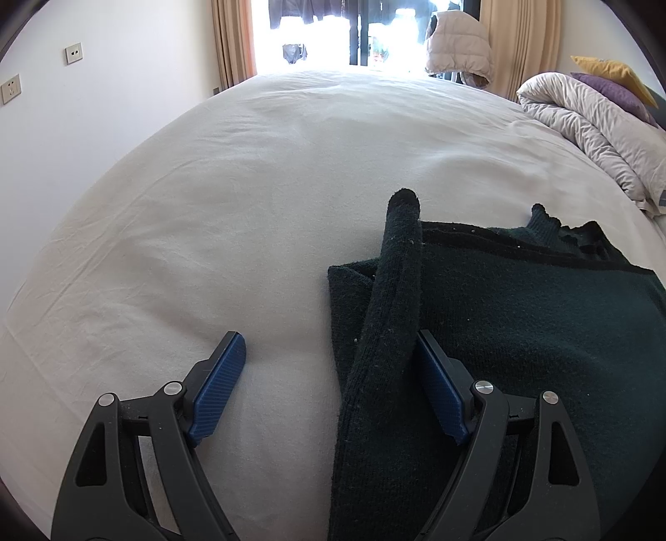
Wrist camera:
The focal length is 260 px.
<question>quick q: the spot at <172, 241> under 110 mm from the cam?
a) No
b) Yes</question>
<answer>a</answer>
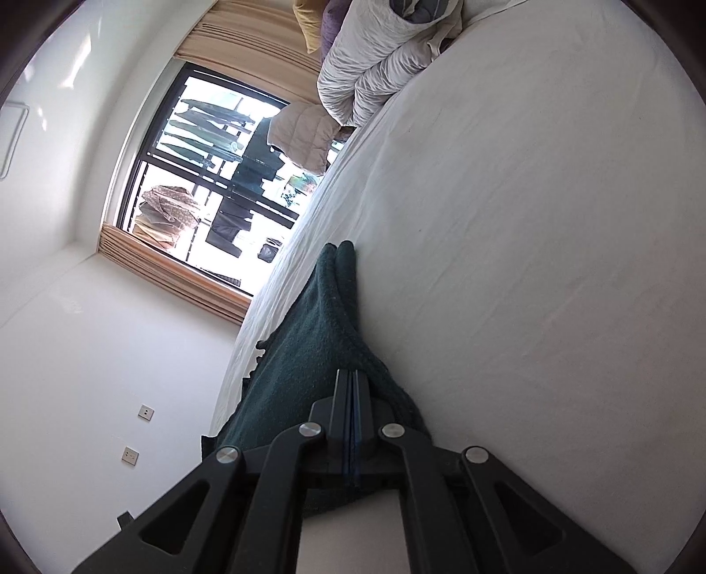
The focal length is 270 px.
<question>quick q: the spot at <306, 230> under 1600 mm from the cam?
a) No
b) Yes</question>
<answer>b</answer>
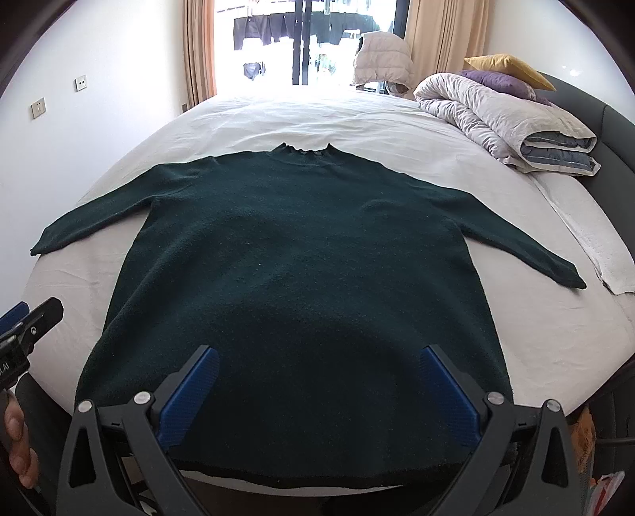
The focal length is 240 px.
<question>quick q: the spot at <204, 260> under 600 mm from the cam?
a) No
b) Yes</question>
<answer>b</answer>
